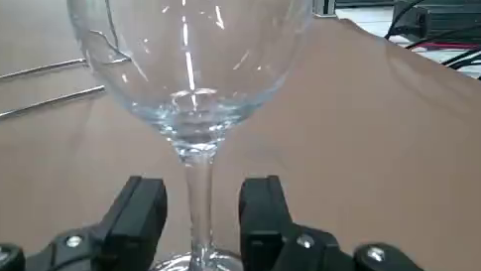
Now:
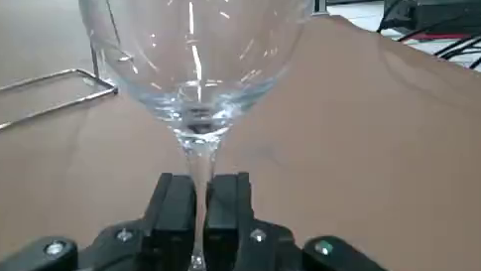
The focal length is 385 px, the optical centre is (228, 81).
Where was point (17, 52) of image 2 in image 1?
[23, 39]
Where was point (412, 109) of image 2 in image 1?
[419, 118]
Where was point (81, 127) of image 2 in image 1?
[87, 118]
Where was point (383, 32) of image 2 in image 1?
[391, 38]
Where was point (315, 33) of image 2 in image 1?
[323, 35]
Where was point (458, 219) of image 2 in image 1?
[464, 232]
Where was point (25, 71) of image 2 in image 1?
[31, 59]
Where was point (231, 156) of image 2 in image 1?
[236, 155]
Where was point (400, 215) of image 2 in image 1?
[405, 225]
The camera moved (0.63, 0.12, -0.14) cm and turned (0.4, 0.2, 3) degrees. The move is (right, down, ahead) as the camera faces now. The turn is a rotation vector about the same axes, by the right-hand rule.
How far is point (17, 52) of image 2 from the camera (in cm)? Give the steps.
Same point in image 1: (23, 39)
Lens distortion: small
With the camera's turn undone = (23, 39) rotated by (-0.4, -0.2, -3) degrees = (20, 52)
Disparity in x = 20 - 17 = 3 px, too small to triangulate
Depth by eye ≈ 64.9 cm
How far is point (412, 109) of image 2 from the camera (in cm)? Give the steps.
Same point in image 1: (419, 118)
Lens distortion: small
With the camera's turn undone = (419, 118) rotated by (-0.4, -0.2, -3) degrees = (419, 111)
Disparity in x = 419 - 412 = 7 px, too small to triangulate
Depth by eye ≈ 36.1 cm
